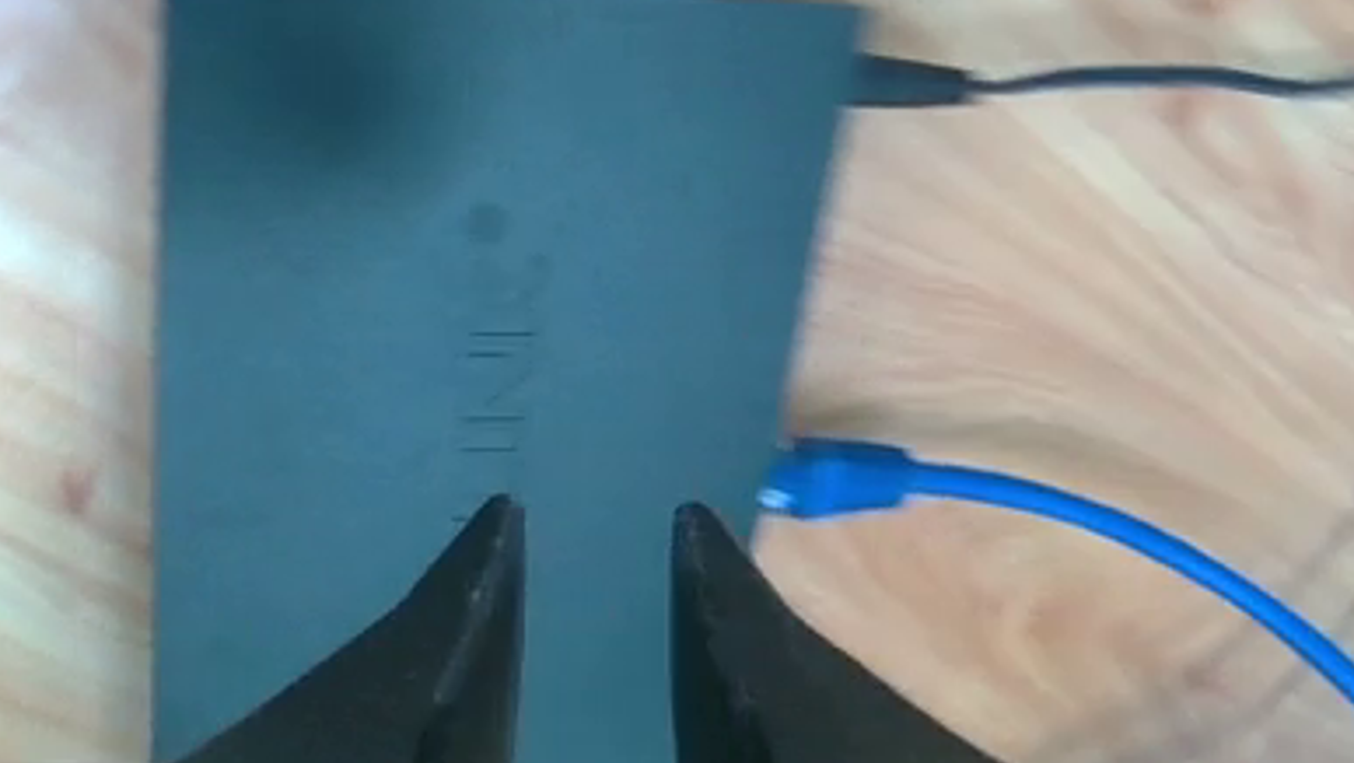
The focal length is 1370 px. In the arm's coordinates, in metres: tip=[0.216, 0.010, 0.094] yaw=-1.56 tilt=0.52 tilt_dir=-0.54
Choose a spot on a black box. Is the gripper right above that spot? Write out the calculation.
Black box: at (474, 274)
Going straight down, the gripper lands at: (480, 327)
Offset right in the image: about -0.001 m
Offset up in the image: about 0.008 m
Image right, in the arm's axes = (cos(yaw), sin(yaw)) = (cos(-1.56), sin(-1.56)) = (0.011, -1.000)
Image up, in the arm's axes = (-sin(yaw), cos(yaw)) = (1.000, 0.011)
Move = offset right * image right + offset up * image up = -0.001 * (0.011, -1.000) + 0.008 * (1.000, 0.011) = (0.008, 0.001) m
Goal = tip + move = (0.216, 0.010) + (0.008, 0.001) = (0.224, 0.011) m
Length of the move = sqrt(0.008^2 + 0.001^2) = 0.008 m
Lined up (within 0.02 m)? 0.008 < 0.02, so yes
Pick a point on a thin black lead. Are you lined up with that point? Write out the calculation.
Thin black lead: at (918, 85)
Going straight down, the gripper lands at: (480, 327)
Offset right in the image: about 0.073 m
Offset up in the image: about 0.029 m
Image right, in the arm's axes = (cos(yaw), sin(yaw)) = (cos(-1.56), sin(-1.56)) = (0.011, -1.000)
Image up, in the arm's axes = (-sin(yaw), cos(yaw)) = (1.000, 0.011)
Move = offset right * image right + offset up * image up = 0.073 * (0.011, -1.000) + 0.029 * (1.000, 0.011) = (0.030, -0.073) m
Goal = tip + move = (0.216, 0.010) + (0.030, -0.073) = (0.246, -0.063) m
Length of the move = sqrt(0.030^2 + (-0.073)^2) = 0.079 m
Lined up (within 0.02 m)? 0.079 >= 0.02, so no
